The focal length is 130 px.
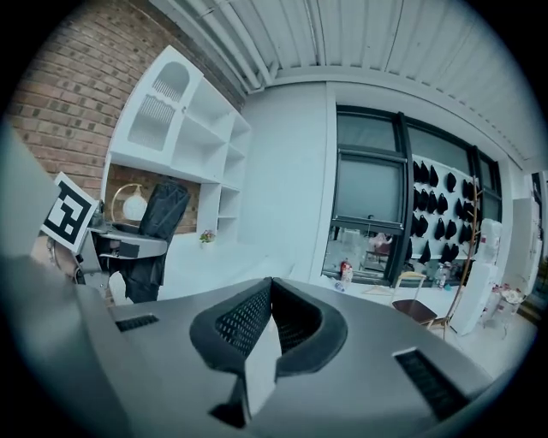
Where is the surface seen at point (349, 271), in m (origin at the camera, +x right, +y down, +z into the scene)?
(0.769, 0.555, 1.156)

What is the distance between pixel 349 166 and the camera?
129.5 cm

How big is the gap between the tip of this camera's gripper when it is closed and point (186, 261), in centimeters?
75.0

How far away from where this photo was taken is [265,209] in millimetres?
1245

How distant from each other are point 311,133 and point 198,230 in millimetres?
1374

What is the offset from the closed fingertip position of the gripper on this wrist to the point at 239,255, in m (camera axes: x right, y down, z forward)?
(-0.249, 0.225, 0.799)

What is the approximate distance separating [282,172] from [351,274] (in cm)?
123.5

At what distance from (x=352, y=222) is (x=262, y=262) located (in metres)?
1.015

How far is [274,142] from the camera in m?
1.209

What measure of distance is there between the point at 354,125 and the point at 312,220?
1394 mm

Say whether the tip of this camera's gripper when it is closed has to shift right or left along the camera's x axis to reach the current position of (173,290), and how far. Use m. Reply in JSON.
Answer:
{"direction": "left", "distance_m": 0.382}

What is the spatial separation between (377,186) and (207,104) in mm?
1809

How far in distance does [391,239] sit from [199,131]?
6.929ft

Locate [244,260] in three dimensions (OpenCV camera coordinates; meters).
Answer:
(-0.200, 0.290, 0.830)

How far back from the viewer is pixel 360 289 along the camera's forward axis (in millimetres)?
1112

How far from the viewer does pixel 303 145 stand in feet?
3.724

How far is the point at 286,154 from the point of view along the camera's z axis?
1179 mm

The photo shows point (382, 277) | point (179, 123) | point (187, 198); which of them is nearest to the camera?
point (187, 198)

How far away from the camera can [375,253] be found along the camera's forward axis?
1275mm

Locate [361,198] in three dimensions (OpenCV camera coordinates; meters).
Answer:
(0.966, -0.214, 1.266)

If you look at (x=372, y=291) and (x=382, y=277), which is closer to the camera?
(x=372, y=291)

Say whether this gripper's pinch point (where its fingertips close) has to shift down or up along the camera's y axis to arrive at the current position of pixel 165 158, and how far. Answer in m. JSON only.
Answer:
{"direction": "up", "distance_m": 0.339}

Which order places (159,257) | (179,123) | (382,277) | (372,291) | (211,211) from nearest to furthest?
(159,257), (179,123), (211,211), (372,291), (382,277)

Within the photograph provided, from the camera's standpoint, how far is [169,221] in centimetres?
18.8

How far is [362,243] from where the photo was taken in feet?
4.317

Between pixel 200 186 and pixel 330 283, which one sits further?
pixel 330 283
